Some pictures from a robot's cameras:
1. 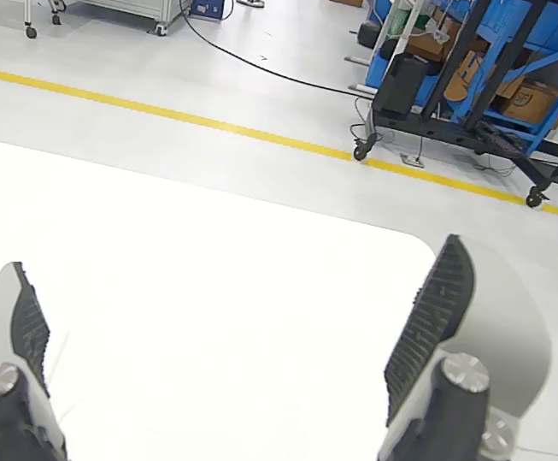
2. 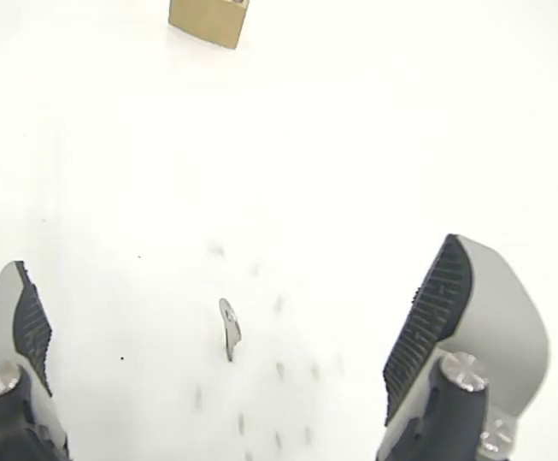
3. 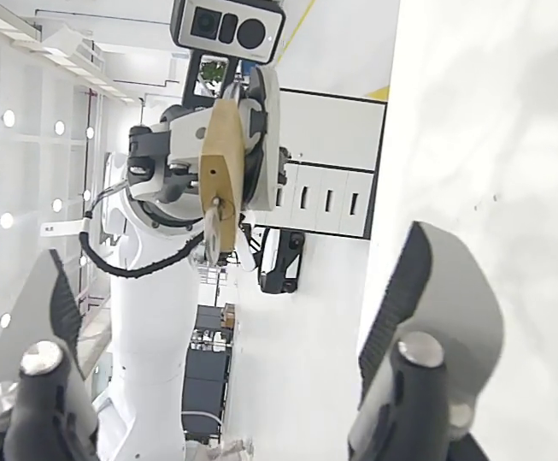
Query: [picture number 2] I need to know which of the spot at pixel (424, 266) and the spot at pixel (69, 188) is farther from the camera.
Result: spot at pixel (424, 266)
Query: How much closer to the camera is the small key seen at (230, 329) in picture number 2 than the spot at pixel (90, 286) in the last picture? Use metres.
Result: 5.37
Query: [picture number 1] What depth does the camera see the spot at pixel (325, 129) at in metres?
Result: 2.39
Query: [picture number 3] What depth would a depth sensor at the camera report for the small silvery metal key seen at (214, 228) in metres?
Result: 0.14
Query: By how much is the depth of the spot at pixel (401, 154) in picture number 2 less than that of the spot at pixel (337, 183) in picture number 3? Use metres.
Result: 1.90
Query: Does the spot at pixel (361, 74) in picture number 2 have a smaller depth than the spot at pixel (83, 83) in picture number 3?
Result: yes
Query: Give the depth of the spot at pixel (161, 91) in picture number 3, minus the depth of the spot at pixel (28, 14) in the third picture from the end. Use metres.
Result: 3.59
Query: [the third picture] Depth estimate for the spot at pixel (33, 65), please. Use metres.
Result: 4.72
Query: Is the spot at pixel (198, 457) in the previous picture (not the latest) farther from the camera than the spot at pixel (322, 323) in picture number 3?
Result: no
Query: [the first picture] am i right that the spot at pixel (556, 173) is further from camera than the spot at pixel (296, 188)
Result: yes
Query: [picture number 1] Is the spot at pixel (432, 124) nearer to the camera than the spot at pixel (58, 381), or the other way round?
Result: spot at pixel (58, 381)
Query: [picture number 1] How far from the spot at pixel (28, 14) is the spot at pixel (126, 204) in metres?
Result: 2.65
